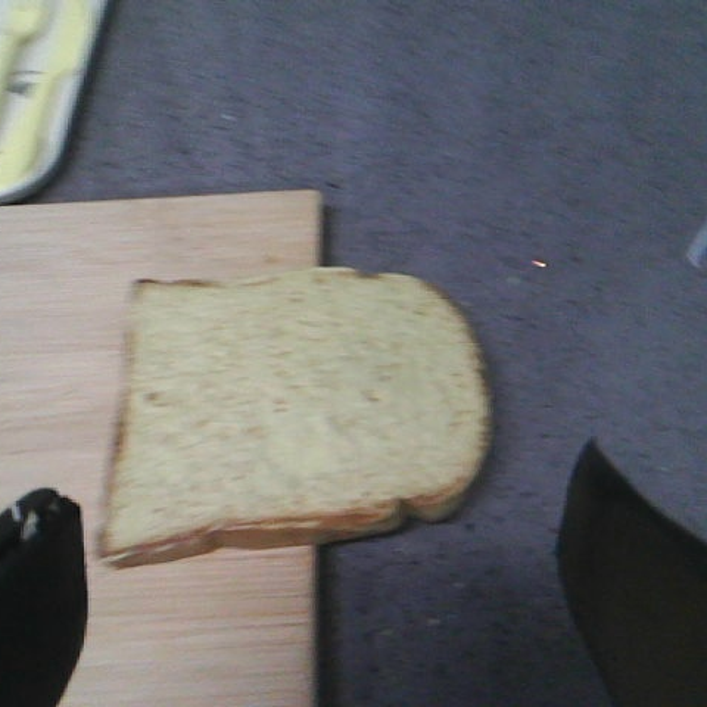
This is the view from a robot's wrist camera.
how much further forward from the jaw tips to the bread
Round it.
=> 0.15 m
